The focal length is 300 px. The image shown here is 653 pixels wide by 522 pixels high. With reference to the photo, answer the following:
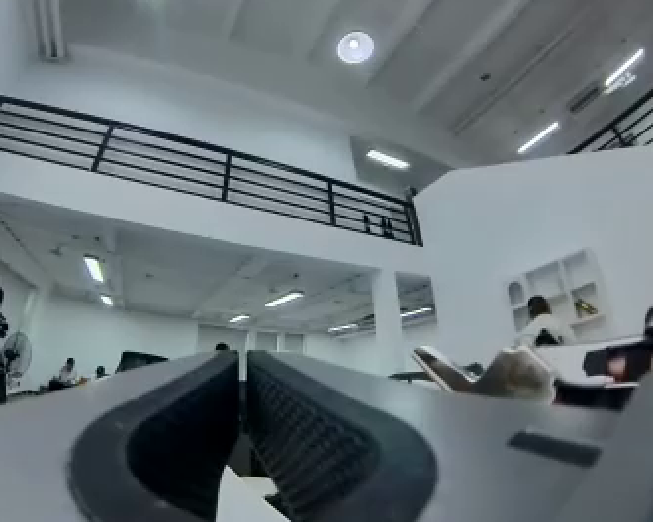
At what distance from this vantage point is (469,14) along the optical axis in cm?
456.3

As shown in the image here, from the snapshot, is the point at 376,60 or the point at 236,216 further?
the point at 376,60

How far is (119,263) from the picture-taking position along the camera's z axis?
13.794ft

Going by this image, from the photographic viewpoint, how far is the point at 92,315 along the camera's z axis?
580.9 centimetres

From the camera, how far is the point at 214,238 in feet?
10.199

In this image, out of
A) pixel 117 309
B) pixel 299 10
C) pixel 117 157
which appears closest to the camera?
pixel 117 157

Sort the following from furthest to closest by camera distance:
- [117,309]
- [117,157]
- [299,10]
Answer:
[117,309], [299,10], [117,157]

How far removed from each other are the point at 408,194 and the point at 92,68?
5907 mm

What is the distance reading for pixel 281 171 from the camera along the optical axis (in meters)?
4.210

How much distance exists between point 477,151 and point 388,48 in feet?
13.989

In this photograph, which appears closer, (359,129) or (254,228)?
(254,228)

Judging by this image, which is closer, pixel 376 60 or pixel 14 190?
pixel 14 190

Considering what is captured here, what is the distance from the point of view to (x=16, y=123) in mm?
2134

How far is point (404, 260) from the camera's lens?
4.669 m

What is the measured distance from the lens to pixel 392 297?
4312mm

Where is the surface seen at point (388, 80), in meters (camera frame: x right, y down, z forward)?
(1.544, -3.816, 5.891)

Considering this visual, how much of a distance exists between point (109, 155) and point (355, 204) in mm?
3755

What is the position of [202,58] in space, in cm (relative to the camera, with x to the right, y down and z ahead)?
(-190.1, -335.3, 388.7)

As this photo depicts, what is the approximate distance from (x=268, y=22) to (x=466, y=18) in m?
3.862

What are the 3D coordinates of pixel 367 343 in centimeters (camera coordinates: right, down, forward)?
(124.6, 245.9, 932.9)

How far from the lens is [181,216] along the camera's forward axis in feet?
9.671

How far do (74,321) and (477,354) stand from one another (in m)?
7.973

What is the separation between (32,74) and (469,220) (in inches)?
269.50
